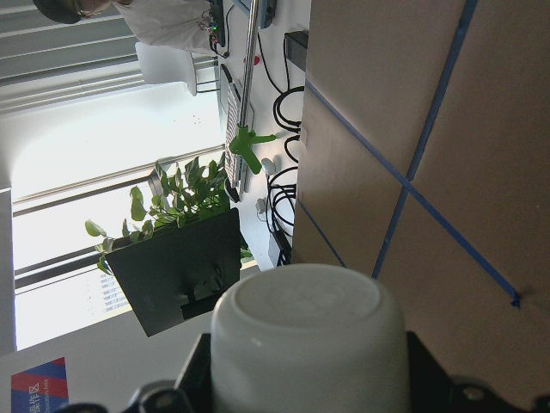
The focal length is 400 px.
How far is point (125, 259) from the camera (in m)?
0.892
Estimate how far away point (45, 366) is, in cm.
232.3
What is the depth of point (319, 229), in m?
0.705
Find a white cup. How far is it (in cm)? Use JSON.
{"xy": [310, 337], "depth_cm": 10.2}
